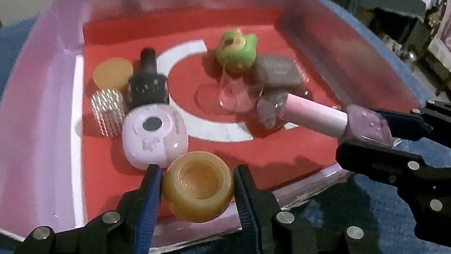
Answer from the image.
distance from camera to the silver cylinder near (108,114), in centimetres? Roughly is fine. It's 17 cm away.
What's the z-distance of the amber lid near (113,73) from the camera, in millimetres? Its depth is about 204 mm.
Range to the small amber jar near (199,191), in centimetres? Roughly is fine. It's roughly 11 cm from the lens.
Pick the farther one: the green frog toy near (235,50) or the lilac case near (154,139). The green frog toy is further.
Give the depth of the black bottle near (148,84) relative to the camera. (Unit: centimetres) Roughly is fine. The black bottle near (148,84) sits about 19 cm away.
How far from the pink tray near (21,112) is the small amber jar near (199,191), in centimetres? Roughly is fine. My estimate is 13 cm.
